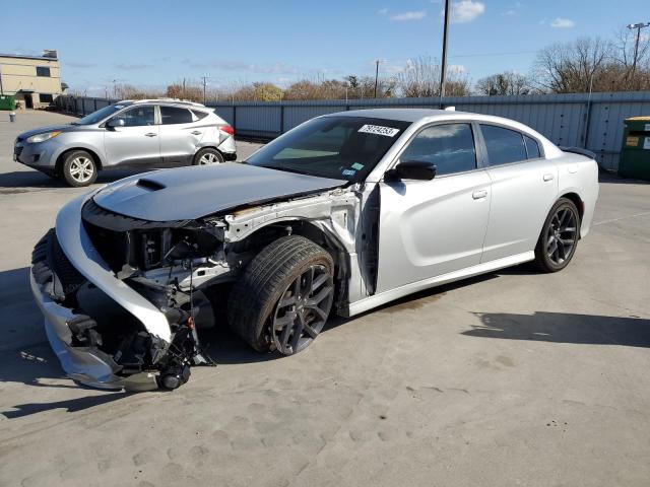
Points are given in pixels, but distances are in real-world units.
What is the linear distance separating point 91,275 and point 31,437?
889mm

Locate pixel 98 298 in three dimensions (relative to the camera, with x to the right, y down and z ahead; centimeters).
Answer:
(-173, 42, 424)

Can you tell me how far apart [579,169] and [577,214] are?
18.2 inches

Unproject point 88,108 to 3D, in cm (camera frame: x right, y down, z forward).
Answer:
(-2040, -1171, 4812)

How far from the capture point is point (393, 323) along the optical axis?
4.37 m

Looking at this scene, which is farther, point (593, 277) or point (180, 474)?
point (593, 277)

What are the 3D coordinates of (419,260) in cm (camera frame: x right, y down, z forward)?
(73, 13, 431)

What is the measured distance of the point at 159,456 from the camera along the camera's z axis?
2.66 meters

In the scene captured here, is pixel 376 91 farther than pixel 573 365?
Yes

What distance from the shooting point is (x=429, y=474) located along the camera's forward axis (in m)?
2.61

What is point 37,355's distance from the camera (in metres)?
3.65

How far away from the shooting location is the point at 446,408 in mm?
3180

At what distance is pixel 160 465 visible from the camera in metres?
2.60

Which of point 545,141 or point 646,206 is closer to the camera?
point 545,141

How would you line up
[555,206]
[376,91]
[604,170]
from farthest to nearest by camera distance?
[376,91], [604,170], [555,206]

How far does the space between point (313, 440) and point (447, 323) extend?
76.0 inches

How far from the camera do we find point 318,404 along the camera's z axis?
3174mm

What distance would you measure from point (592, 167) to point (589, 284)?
4.32 feet

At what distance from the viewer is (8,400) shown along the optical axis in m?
3.11

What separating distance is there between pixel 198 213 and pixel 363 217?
1208mm

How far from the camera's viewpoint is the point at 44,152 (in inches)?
401

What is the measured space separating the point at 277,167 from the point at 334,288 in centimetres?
115

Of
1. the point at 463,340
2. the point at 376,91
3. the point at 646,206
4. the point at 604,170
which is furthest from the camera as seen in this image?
the point at 376,91
